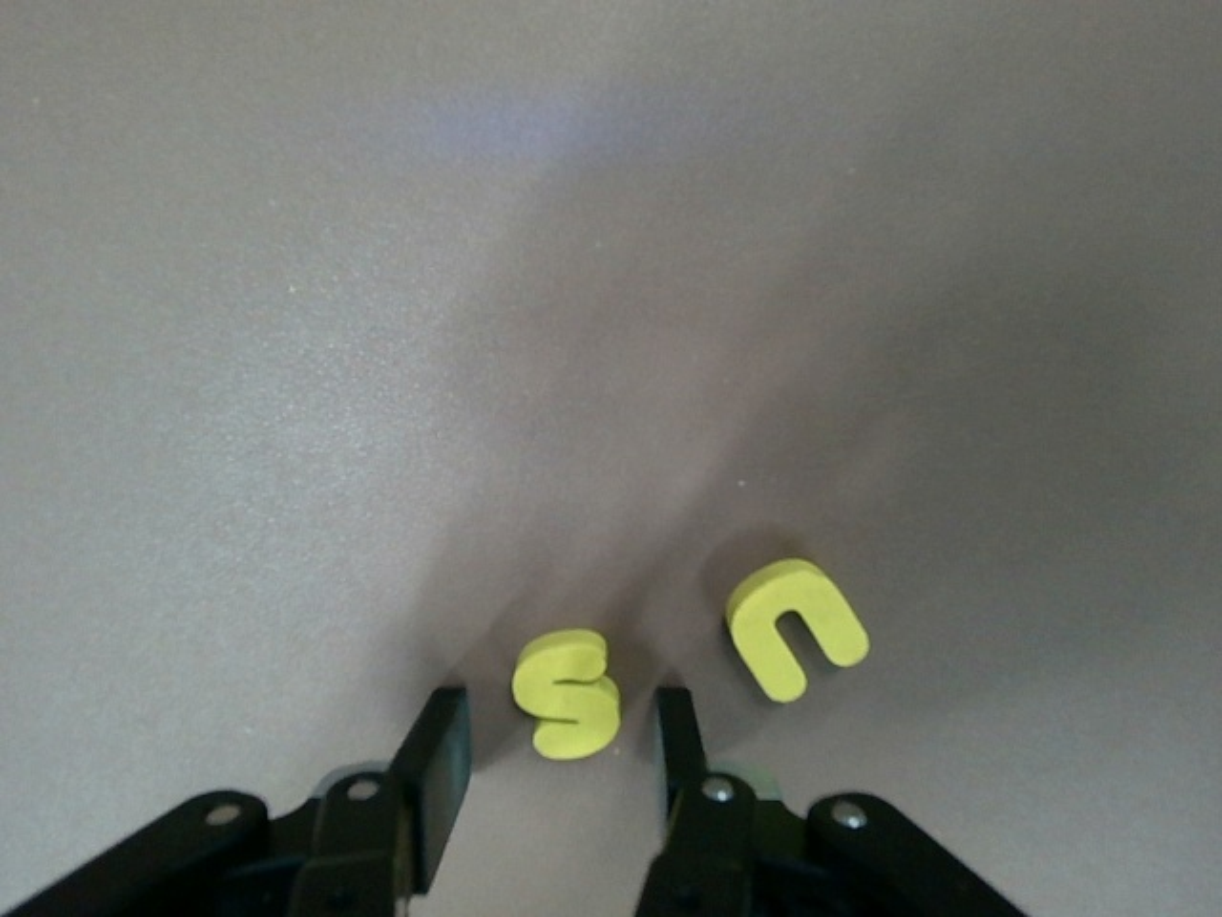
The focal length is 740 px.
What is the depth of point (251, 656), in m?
0.155
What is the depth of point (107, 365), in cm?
14.4
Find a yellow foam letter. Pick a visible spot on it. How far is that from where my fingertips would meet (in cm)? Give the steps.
Where the fingertips would meet: pixel (567, 730), depth: about 16.4 cm
Yellow foam letter: pixel (562, 686), depth: about 14.7 cm
Ahead = object depth - fingertip depth = 14.7 - 16.4 = -1.7 cm
Right of the fingertips: about 0.0 cm
Down from the fingertips: about -1.5 cm
Distance = sqrt(ahead^2 + right^2 + down^2) = sqrt((-1.7)^2 + 0.0^2 + (-1.5)^2) = 2.3 cm
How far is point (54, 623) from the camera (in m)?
0.154
